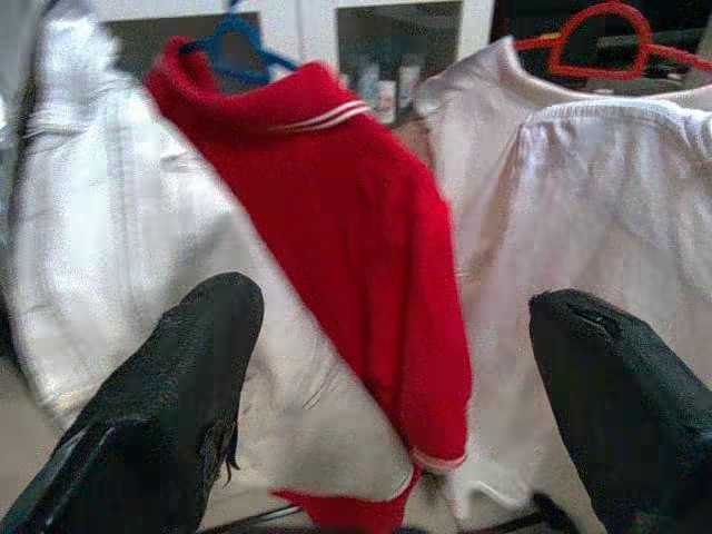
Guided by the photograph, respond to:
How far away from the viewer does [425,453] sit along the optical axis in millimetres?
319

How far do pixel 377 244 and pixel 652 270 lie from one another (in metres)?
0.21

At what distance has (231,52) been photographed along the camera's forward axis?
0.35 metres

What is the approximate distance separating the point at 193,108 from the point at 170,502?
0.31m

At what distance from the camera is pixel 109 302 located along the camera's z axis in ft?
0.83

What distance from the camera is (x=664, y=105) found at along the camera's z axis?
30.1cm

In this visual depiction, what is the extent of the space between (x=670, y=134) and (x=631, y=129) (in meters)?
0.03

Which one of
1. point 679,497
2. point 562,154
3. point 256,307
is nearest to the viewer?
point 679,497

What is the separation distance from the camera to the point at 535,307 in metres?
0.10

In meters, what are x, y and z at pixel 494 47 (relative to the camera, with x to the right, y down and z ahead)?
(0.129, -0.213, 0.427)

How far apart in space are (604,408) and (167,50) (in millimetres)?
387

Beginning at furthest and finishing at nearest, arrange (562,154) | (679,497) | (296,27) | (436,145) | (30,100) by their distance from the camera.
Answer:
1. (296,27)
2. (436,145)
3. (562,154)
4. (30,100)
5. (679,497)

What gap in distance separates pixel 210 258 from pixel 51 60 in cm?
14.4

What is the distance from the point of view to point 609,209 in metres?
0.34

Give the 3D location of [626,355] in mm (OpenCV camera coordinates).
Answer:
(42, 13, 70)

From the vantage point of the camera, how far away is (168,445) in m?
0.06

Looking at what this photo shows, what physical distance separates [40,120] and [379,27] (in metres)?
0.71

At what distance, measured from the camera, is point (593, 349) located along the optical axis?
77mm

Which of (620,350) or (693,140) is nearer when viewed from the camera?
(620,350)

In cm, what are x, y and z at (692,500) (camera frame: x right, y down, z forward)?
(4.3, 3.0, 5.9)

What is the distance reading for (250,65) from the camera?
342mm

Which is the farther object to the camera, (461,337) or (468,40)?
(468,40)
